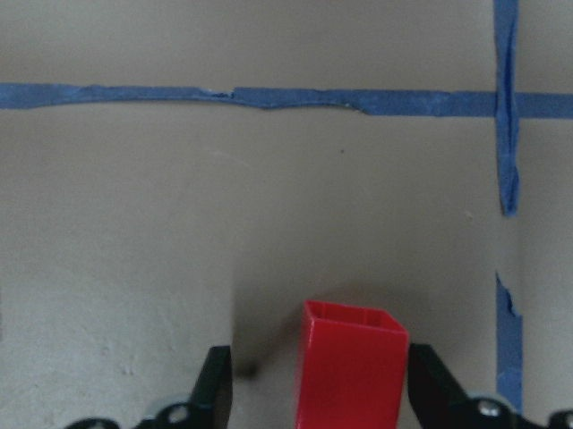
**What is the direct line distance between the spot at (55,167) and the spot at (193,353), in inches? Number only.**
3.5

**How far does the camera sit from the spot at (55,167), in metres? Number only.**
0.159

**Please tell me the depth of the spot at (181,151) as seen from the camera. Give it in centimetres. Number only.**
16.0

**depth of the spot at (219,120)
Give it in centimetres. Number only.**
16.1

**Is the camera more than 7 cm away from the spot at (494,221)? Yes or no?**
Yes

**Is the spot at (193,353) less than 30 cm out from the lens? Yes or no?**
Yes

